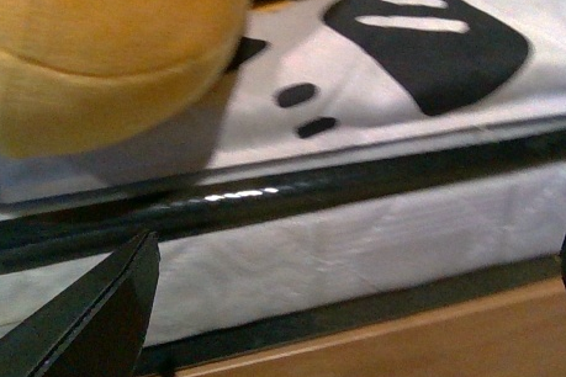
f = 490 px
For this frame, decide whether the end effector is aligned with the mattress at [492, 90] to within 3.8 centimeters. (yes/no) No.
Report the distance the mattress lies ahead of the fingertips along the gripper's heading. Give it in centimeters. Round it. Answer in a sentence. The mattress lies ahead of the gripper tips, along the gripper axis, by 10 centimeters.
